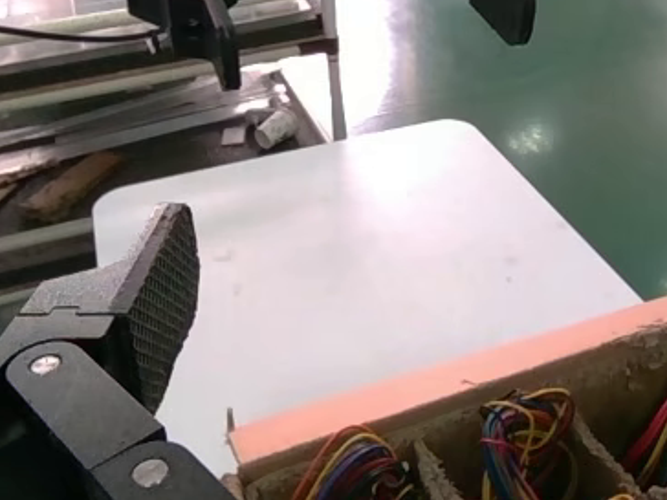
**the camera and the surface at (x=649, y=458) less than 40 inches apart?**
Yep

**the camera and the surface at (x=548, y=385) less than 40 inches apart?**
Yep

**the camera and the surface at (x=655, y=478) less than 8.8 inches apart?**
Nope

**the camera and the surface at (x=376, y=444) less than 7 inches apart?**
Nope

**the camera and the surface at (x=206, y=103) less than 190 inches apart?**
Yep

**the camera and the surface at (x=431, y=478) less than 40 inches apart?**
Yep

